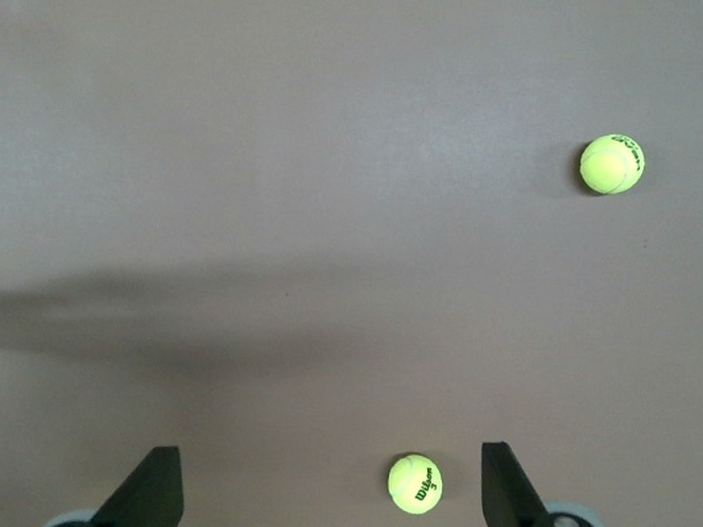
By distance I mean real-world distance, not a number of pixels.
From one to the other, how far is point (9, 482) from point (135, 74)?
0.578 meters

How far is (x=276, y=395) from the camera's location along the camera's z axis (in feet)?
2.204

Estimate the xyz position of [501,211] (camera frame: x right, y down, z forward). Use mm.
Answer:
(184, -64, 620)

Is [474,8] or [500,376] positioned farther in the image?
[500,376]

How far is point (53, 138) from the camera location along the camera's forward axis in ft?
2.078

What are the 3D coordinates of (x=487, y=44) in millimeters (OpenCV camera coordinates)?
(159, -257, 590)

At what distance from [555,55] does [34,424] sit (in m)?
0.818

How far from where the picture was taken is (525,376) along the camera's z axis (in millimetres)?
651

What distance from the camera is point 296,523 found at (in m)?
0.699

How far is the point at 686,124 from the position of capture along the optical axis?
59.2 cm

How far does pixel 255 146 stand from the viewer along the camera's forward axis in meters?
0.622

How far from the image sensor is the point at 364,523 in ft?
2.279

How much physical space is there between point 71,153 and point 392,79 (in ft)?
1.322

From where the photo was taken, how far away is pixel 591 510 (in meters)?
0.675

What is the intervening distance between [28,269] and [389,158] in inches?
18.97

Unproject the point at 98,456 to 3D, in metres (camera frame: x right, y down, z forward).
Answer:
(-0.344, 0.263, 0.698)

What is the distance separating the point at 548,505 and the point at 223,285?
523 millimetres

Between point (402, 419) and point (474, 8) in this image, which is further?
point (402, 419)

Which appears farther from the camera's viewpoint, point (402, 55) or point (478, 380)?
point (478, 380)

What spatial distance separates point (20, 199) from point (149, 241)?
0.170 metres

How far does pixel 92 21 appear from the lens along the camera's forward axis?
609mm
